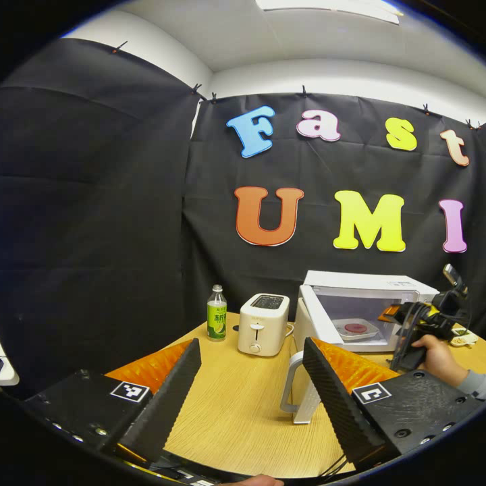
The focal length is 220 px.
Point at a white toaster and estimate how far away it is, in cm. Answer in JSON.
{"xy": [266, 308], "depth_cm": 56.2}
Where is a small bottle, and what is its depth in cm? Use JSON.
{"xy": [215, 301], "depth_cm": 58.8}
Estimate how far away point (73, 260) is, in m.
0.53
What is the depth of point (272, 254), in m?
0.92
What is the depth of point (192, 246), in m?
0.98
